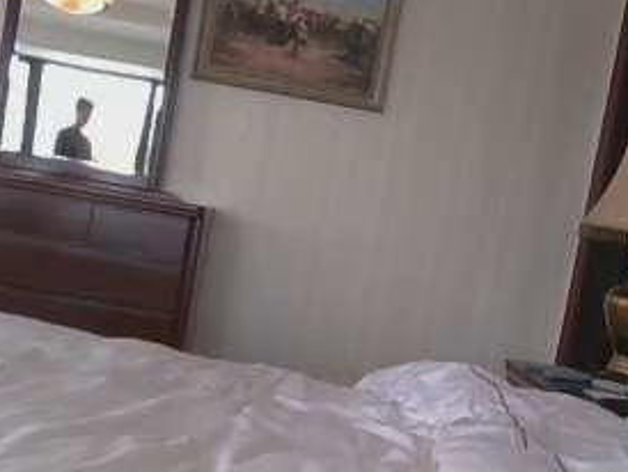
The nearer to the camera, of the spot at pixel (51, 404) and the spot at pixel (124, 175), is the spot at pixel (51, 404).
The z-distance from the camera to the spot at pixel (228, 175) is 12.3 ft.
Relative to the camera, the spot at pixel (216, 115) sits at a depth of 12.3 ft.
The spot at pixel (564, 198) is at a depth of 12.5 ft.
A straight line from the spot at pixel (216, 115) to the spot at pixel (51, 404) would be 8.7 ft long.
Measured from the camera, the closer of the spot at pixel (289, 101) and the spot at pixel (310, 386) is the spot at pixel (310, 386).
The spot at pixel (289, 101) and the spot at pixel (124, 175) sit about 2.4 ft from each other.
